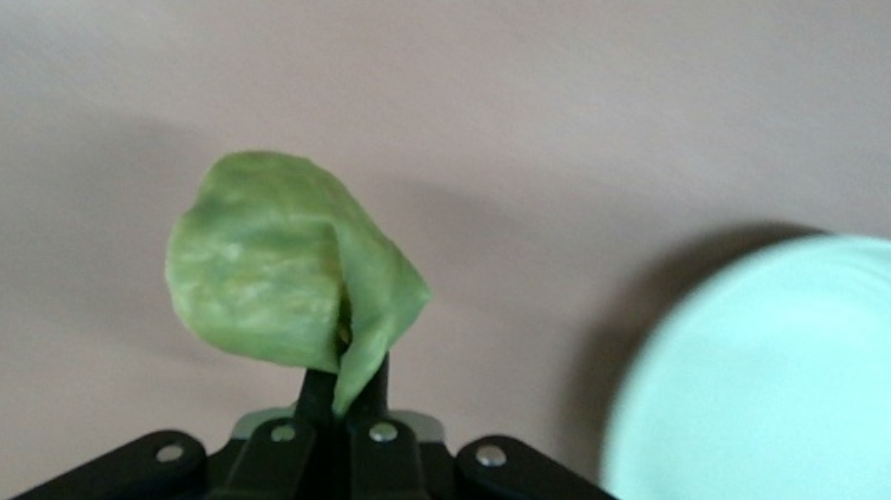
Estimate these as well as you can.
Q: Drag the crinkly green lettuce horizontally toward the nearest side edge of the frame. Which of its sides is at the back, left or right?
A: right
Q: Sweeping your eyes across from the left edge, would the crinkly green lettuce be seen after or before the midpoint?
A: before
